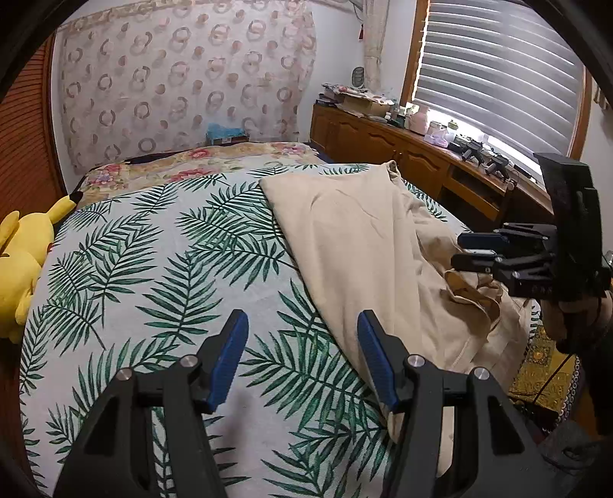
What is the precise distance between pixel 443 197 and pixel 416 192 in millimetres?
1038

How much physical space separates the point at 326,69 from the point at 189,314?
2499 millimetres

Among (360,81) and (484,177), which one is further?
(360,81)

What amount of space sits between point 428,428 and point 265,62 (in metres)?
2.28

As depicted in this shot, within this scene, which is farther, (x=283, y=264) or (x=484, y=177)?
(x=484, y=177)

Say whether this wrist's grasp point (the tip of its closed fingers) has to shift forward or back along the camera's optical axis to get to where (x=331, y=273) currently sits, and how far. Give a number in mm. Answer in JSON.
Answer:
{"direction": "forward", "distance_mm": 88}

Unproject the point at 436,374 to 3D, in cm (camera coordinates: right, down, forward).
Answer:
(4.7, 4.2, 6.6)

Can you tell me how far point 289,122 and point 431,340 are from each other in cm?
227.7

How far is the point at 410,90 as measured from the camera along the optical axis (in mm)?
1503

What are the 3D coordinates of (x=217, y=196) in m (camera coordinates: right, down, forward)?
(-0.128, -0.086, 0.325)

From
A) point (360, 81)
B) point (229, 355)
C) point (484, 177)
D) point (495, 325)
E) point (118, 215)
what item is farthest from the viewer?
point (360, 81)

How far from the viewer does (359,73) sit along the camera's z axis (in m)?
1.81

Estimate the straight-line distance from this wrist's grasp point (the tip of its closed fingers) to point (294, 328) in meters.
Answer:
0.06

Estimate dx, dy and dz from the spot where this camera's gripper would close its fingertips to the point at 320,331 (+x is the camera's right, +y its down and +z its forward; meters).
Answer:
(0.013, 0.029, 0.057)

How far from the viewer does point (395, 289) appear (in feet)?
0.62

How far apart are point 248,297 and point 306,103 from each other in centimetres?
233.3

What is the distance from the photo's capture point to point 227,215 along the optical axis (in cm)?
29.0

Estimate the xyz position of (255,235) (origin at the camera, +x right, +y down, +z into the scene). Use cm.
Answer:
(-5.6, -2.3, 26.8)

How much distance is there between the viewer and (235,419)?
4.88 inches

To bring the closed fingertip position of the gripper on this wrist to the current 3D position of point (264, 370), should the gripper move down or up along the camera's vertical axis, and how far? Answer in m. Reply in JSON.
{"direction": "down", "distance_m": 0.050}

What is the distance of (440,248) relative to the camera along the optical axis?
0.25 m

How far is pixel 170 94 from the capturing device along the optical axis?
4.374ft

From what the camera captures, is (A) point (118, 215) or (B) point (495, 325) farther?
(A) point (118, 215)

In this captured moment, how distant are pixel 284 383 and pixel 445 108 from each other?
2.06 meters

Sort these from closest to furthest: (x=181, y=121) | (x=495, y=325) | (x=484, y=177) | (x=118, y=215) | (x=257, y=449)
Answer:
1. (x=257, y=449)
2. (x=495, y=325)
3. (x=118, y=215)
4. (x=484, y=177)
5. (x=181, y=121)

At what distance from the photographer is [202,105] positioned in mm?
1551

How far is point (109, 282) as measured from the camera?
0.18m
